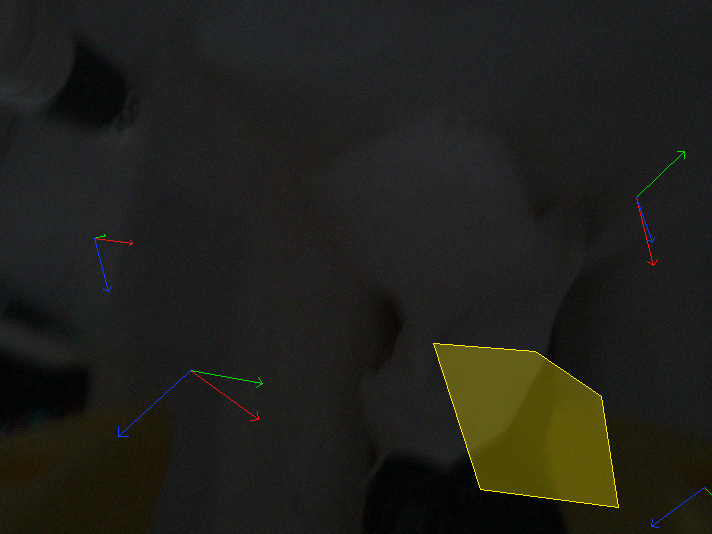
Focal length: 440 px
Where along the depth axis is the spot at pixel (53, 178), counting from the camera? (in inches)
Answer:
Depth: 18 inches.
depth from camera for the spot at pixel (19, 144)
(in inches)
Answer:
19 inches or so.
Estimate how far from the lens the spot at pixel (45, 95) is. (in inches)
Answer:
The depth is 13 inches.
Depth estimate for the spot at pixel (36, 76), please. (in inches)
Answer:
Around 13 inches.
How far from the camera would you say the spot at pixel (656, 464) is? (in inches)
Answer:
It's about 3 inches away.
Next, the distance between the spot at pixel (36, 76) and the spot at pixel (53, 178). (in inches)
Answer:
7 inches
